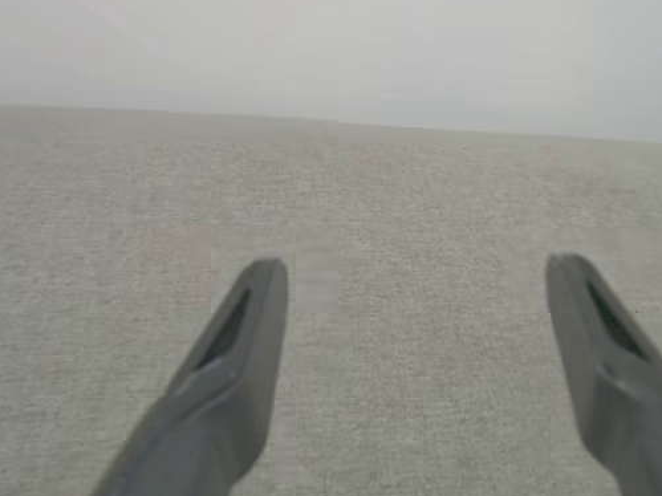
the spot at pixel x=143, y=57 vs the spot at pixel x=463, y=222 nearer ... spot at pixel x=463, y=222
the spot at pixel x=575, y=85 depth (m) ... 0.647
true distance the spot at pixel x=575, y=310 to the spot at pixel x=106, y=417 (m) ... 0.194
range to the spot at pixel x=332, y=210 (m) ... 0.350
